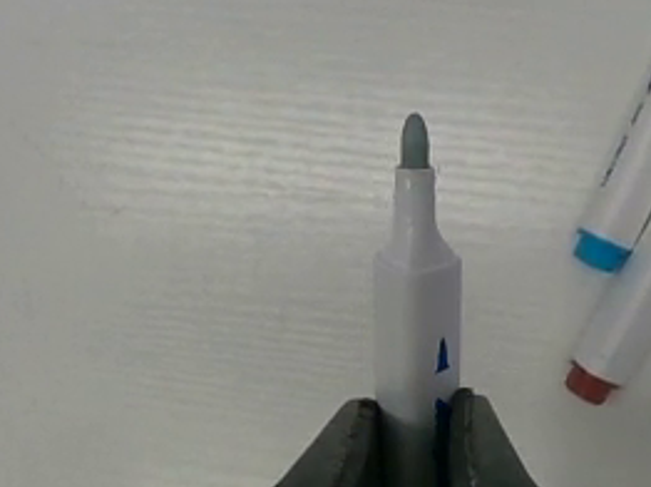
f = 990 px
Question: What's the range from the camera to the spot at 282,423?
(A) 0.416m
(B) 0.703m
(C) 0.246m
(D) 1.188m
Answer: (C) 0.246m

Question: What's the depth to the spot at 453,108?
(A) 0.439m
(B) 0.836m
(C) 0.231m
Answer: (C) 0.231m

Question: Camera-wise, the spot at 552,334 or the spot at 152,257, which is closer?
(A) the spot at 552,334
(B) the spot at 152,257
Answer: (A) the spot at 552,334

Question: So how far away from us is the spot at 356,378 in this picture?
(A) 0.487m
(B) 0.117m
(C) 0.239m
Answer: (C) 0.239m

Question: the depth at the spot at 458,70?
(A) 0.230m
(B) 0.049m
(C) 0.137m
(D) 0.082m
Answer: (A) 0.230m

